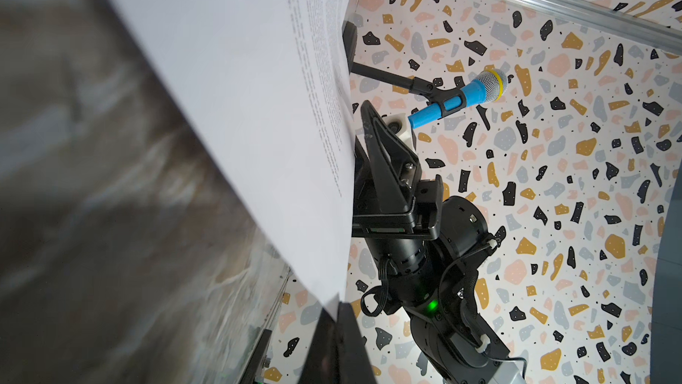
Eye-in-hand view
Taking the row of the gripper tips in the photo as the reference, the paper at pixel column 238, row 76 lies above it.
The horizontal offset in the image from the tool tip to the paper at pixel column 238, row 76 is 1.9 centimeters left.
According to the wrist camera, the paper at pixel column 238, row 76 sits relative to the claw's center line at 8.2 centimeters up.
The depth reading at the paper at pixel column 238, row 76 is 4.9 centimeters.
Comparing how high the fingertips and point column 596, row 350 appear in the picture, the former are higher.
